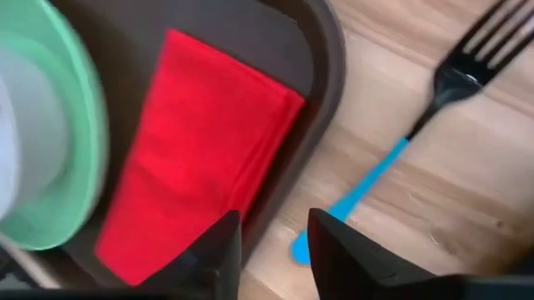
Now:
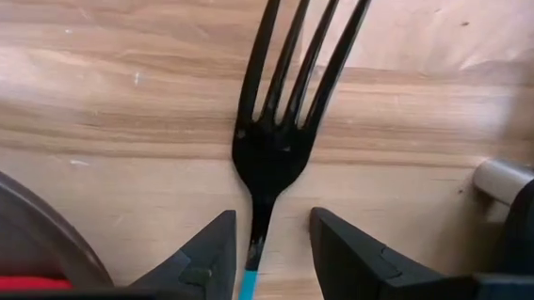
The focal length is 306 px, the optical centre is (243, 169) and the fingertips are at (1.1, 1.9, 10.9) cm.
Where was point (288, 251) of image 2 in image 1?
[432, 149]
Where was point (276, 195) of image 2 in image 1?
[445, 102]
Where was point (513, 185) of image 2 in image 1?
out of view
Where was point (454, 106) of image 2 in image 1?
out of view
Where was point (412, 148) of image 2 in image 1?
out of view
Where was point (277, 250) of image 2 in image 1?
[426, 144]
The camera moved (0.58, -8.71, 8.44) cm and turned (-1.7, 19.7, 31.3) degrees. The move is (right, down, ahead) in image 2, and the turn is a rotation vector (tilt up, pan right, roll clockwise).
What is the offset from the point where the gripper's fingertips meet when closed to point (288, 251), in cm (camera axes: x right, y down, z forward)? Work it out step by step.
Match in image 1: (432, 149)
Lens distortion: small
Without the rotation = (432, 149) rotated by (1.7, -19.7, -31.3) degrees = (279, 85)
Disparity in y = 85 - 251 = -166 px
Pixels from centre = 85 - 169 = -84 px
Depth = (focal length · move down - pixels from centre · move ahead) / disparity = (306 · (-8.71) - (-84) · 8.44) / (-166) = (-2665.26 - (-708.96)) / (-166) = -1956.3 / (-166) = 11.8 cm
Right of the camera = (x - centre x) · depth / focal length = (288 - 243) · 11.8 / 306 = 1.7 cm
Down from the camera = (y - centre y) · depth / focal length = (251 - 169) · 11.8 / 306 = 3.2 cm
Offset = (right, down, depth) - fingertips = (1.7, 3.2, 11.8) - (1.1, 1.9, 10.9) = (0.6, 1.3, 0.9) cm
If I closed now, would that point be between the fingertips? maybe
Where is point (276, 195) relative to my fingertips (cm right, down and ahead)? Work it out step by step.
Match in image 1: (445, 102)
Lens distortion: small
Without the rotation = (445, 102) rotated by (1.7, -19.7, -31.3) degrees = (267, 43)
Disparity in y = 43 - 195 = -152 px
Pixels from centre = 43 - 169 = -126 px
Depth = (focal length · move down - pixels from centre · move ahead) / disparity = (306 · (-8.71) - (-126) · 8.44) / (-152) = (-2665.26 - (-1063.44)) / (-152) = -1601.82 / (-152) = 10.5 cm
Right of the camera = (x - centre x) · depth / focal length = (276 - 243) · 10.5 / 306 = 1.1 cm
Down from the camera = (y - centre y) · depth / focal length = (195 - 169) · 10.5 / 306 = 0.9 cm
Offset = (right, down, depth) - fingertips = (1.1, 0.9, 10.5) - (1.1, 1.9, 10.9) = (0.0, -1.0, -0.4) cm
If I closed now, would that point be between the fingertips? yes
